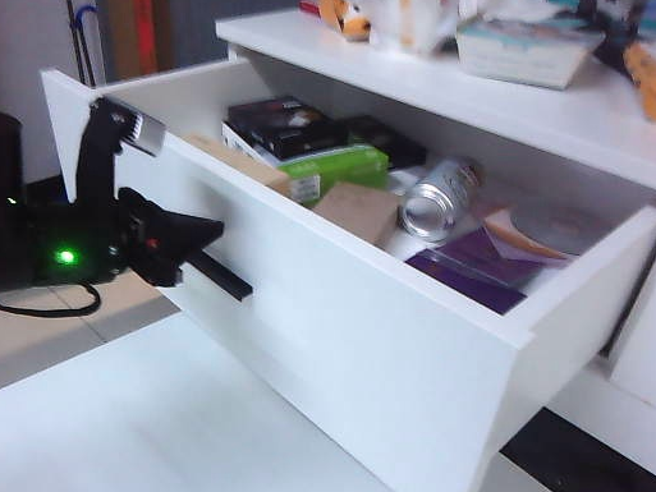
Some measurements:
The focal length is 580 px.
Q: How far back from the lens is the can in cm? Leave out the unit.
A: 62.3
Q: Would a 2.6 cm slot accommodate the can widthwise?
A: no
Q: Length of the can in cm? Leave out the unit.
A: 11.4
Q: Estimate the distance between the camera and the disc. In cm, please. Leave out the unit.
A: 59.4
